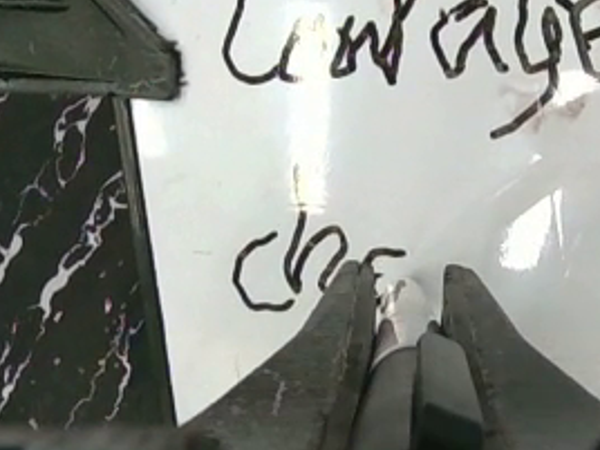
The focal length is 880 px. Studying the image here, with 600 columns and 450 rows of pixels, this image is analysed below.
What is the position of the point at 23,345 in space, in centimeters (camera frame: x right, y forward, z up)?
(-11.5, 39.1, -5.0)

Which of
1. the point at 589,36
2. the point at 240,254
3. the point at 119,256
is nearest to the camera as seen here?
the point at 589,36

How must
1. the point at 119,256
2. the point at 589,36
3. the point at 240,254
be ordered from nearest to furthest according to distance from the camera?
the point at 589,36 < the point at 240,254 < the point at 119,256

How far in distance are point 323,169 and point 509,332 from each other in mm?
114

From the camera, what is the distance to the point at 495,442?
0.083 m

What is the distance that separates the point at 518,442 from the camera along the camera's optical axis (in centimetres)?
8.2

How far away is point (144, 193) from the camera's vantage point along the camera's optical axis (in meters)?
0.261

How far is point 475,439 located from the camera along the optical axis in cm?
8.4

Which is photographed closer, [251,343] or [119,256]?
[251,343]

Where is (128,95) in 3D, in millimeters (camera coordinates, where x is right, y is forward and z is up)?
(-45, 243, 35)

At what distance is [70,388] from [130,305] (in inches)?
1.58

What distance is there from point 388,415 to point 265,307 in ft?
0.531

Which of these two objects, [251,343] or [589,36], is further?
[251,343]

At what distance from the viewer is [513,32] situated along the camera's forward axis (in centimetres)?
19.8

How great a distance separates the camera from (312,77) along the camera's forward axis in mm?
225

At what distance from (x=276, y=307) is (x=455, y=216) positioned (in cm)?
6.1

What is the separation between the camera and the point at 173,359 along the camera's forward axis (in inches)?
10.60

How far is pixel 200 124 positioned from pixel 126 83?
2.2cm

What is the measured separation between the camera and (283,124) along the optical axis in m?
0.233

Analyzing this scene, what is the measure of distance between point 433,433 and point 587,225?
13.3 cm

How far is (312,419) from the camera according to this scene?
0.093 m

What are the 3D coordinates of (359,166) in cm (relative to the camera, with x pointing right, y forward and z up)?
(1.6, 22.6, 1.5)
